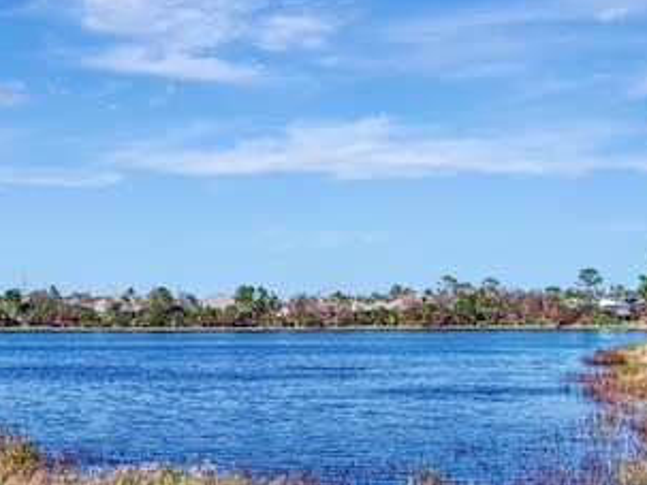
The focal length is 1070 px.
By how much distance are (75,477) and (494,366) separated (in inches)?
1550

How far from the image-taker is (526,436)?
2876cm

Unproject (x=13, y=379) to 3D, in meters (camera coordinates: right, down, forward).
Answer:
(-14.55, 6.42, 49.65)

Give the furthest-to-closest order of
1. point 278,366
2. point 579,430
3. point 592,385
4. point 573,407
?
1. point 278,366
2. point 592,385
3. point 573,407
4. point 579,430

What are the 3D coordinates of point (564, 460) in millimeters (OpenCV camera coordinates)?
(5510, 4987, 24473)

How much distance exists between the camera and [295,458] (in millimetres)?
24988

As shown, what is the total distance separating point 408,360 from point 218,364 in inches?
460

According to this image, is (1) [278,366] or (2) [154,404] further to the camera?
(1) [278,366]

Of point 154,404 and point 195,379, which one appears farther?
point 195,379

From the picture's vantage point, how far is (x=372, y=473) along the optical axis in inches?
907

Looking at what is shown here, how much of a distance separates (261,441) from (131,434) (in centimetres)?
398

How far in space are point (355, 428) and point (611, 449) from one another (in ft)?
24.8

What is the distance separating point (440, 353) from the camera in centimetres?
7024

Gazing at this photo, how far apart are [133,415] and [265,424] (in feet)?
16.5

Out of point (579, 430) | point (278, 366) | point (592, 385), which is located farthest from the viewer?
point (278, 366)

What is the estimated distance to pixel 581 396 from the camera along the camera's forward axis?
39859mm

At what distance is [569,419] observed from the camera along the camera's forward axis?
32443 millimetres

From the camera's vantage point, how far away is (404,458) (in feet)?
82.3

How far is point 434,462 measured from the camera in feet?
80.1

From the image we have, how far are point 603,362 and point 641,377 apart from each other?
11.9 meters

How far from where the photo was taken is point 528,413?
3429 cm

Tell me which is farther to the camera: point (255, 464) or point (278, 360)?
point (278, 360)

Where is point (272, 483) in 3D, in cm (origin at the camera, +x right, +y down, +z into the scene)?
(-98, 461, 2021)
